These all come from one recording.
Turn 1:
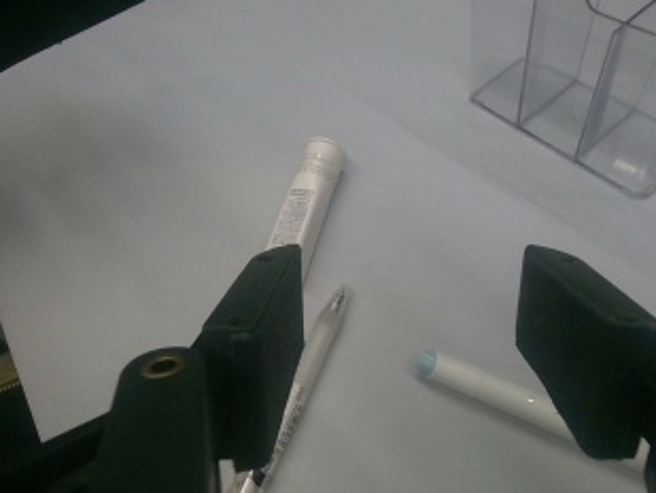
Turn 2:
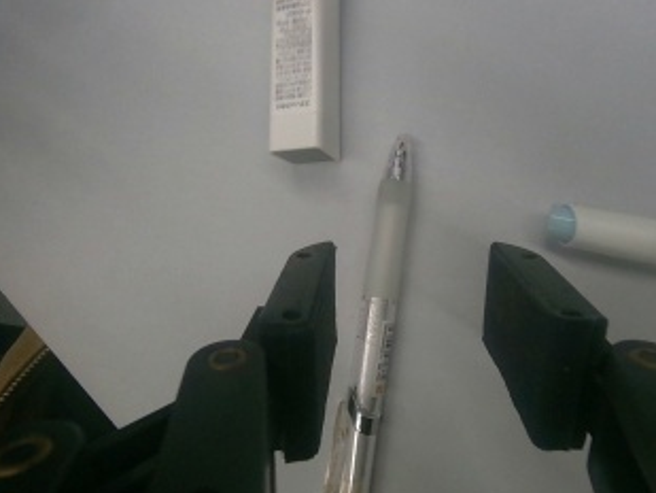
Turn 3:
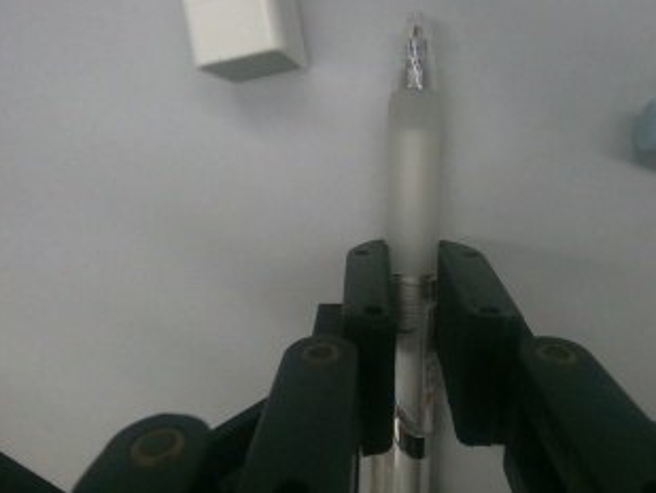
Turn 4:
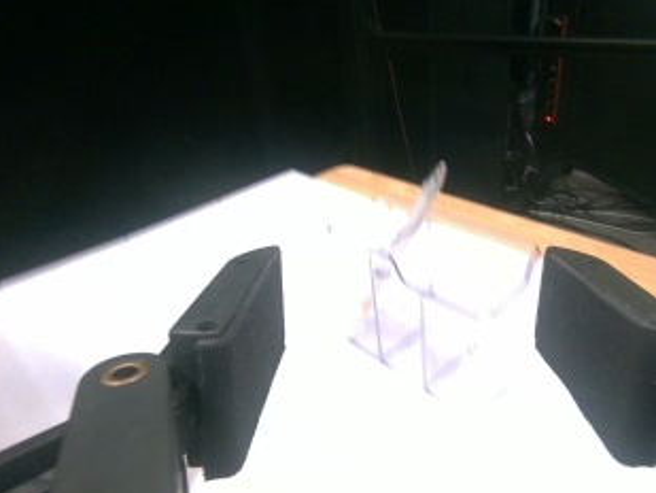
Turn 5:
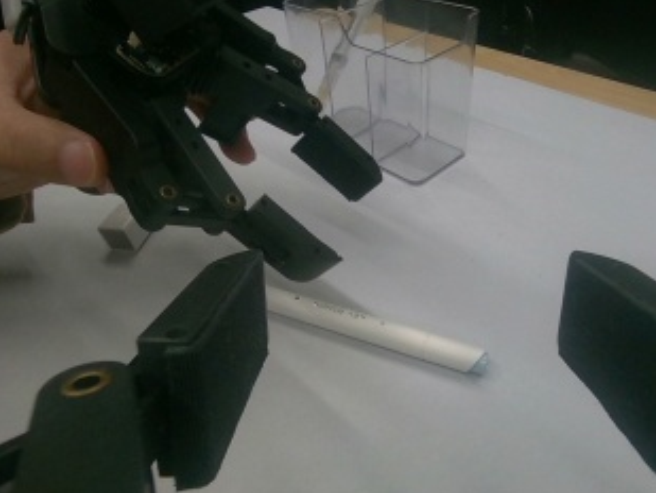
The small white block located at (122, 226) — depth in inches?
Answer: 11.3 inches
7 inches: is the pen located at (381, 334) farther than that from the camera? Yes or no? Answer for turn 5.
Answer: yes
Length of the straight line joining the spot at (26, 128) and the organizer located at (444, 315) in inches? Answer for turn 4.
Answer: 38.5 inches
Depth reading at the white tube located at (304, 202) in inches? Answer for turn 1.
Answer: 9.9 inches
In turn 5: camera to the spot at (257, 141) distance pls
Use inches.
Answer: 15.3 inches
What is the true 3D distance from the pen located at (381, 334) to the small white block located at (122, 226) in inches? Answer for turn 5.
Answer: 6.8 inches
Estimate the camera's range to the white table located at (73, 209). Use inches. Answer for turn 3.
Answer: 5.0 inches
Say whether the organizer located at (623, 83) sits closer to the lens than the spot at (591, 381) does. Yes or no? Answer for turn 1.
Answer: no
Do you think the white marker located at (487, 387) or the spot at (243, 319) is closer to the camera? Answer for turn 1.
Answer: the spot at (243, 319)
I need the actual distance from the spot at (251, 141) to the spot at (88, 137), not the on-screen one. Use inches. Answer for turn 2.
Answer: 3.3 inches
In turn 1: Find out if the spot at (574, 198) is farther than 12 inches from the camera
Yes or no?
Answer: no
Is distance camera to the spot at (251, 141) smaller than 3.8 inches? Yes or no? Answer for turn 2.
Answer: no
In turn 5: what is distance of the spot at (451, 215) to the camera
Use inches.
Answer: 11.5 inches
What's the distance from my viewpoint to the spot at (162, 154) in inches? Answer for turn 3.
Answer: 4.7 inches
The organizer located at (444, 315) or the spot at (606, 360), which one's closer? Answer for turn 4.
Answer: the spot at (606, 360)
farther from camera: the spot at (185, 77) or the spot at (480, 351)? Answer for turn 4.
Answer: the spot at (185, 77)
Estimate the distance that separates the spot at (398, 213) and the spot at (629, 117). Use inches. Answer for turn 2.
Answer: 3.0 inches
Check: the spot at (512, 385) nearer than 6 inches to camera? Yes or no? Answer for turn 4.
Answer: no
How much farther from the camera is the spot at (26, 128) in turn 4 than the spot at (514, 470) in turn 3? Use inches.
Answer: 34.3 inches
